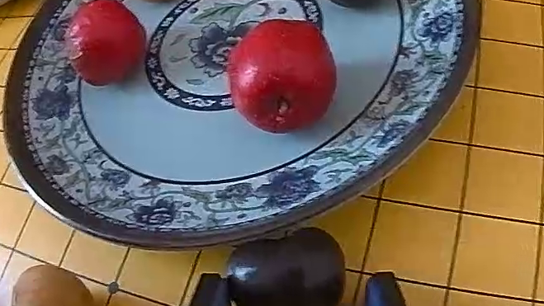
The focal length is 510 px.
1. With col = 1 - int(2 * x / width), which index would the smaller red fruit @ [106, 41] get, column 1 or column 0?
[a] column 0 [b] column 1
b
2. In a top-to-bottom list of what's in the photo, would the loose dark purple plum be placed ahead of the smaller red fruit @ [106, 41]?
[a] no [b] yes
a
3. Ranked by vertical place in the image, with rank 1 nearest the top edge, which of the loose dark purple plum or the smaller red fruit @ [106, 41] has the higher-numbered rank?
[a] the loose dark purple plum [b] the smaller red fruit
a
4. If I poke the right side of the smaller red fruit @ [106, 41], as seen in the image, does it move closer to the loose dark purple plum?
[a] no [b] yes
a
